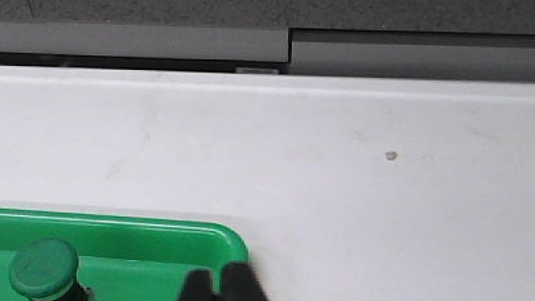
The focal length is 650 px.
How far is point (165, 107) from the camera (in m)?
0.571
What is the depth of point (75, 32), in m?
0.603
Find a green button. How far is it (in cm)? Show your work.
Position in the image: (45, 266)
Edge pixels: (11, 268), (77, 268)
Apparent span = 77 - 11 = 66 px
True span: about 3.7 cm
Distance = focal length * true span / apparent span = 650 * 3.7 / 66 = 36.4 cm
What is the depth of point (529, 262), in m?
0.443
